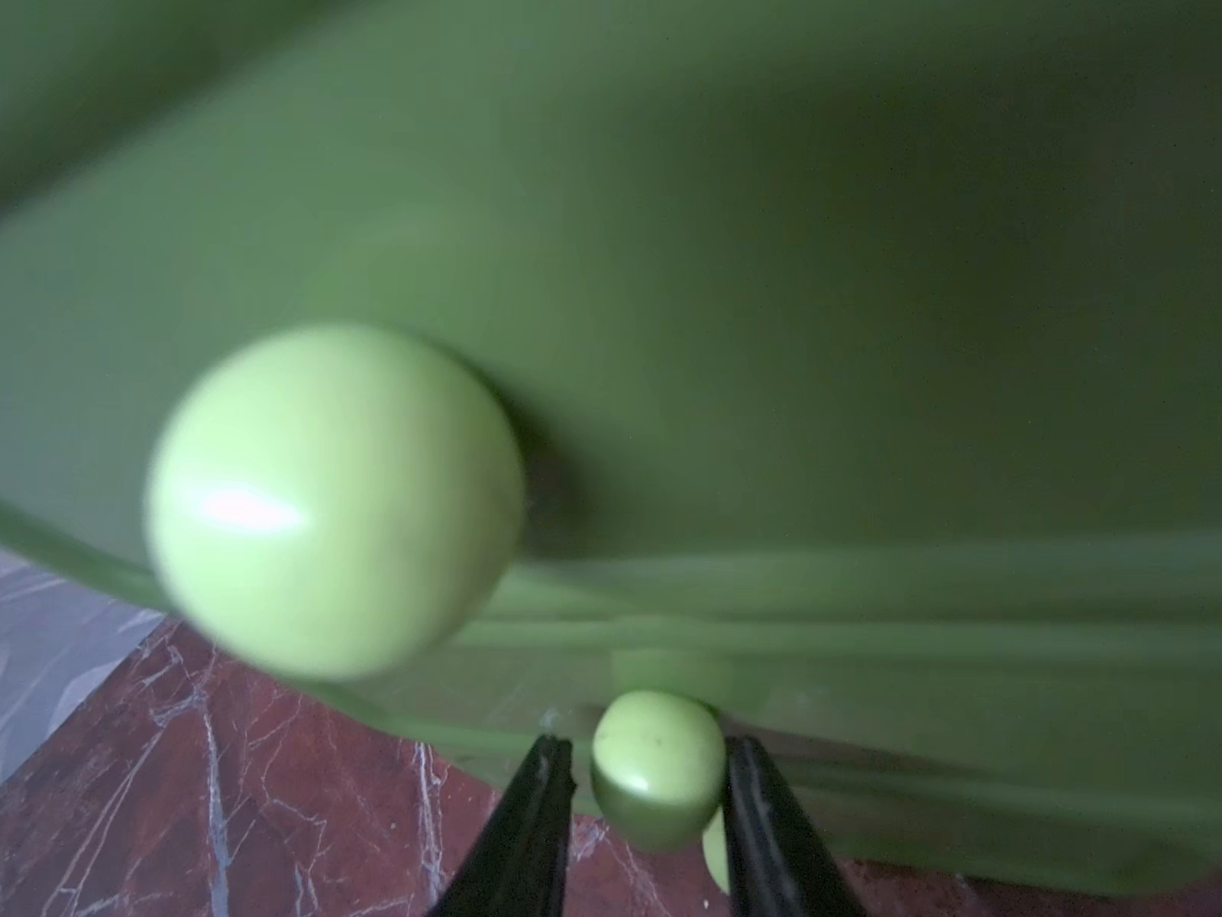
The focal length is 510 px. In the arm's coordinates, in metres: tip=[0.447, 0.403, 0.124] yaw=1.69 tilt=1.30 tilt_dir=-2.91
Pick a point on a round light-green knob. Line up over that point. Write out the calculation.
Round light-green knob: at (657, 737)
Where the gripper would land: (646, 755)
Offset right in the image ≈ 0.008 m
Offset up in the image ≈ -0.003 m
Image right, in the arm's axes = (cos(yaw), sin(yaw)) = (cos(1.69), sin(1.69)) = (-0.119, 0.993)
Image up, in the arm's axes = (-sin(yaw), cos(yaw)) = (-0.993, -0.119)
Move = offset right × image right + offset up × image up = 0.008 × (-0.119, 0.993) + (-0.003) × (-0.993, -0.119) = (0.002, 0.008) m
Target = tip + move = (0.447, 0.403) + (0.002, 0.008) = (0.449, 0.411) m
Length of the move = √(0.002² + 0.008²) = 0.008 m
Lined up before moving (within 0.02 m)? 0.008 < 0.02, so yes
